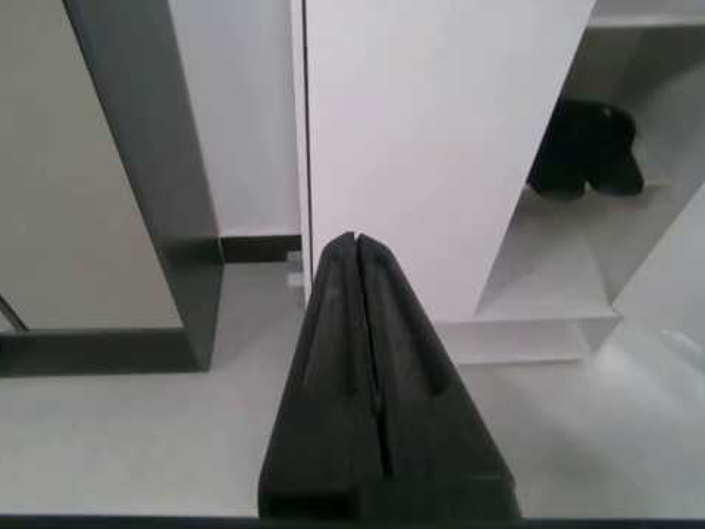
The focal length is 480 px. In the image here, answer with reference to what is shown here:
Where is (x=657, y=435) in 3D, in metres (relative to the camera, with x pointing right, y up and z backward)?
(0.519, -0.294, -0.856)

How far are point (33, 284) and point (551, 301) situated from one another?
81.6 centimetres

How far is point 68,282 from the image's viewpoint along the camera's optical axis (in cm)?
65.3

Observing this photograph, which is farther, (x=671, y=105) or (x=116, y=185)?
(x=671, y=105)

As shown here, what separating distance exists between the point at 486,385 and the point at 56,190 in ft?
2.488

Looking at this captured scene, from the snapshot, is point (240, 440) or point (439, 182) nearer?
point (439, 182)

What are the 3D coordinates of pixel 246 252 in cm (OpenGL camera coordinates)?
(-23.5, 2.7, -103.9)

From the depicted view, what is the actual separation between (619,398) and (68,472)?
3.157 ft

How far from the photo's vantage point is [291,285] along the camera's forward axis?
1.021m

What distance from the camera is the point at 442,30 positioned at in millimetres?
446

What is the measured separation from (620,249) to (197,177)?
0.723m

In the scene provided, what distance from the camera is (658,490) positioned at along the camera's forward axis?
0.797 m

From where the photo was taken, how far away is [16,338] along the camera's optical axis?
2.701 feet

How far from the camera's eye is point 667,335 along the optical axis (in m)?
0.773

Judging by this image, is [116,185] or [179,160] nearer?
[116,185]

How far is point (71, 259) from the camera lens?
0.620 metres

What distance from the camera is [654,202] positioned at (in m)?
0.745

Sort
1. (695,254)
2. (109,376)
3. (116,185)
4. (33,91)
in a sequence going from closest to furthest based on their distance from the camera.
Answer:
(33,91)
(116,185)
(695,254)
(109,376)

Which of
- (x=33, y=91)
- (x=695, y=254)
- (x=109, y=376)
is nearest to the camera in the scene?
(x=33, y=91)

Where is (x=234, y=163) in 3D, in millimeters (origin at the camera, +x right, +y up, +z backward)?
(-221, 186, -884)

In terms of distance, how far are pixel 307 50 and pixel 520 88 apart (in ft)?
0.719

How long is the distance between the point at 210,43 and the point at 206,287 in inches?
16.20

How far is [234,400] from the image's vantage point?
851mm
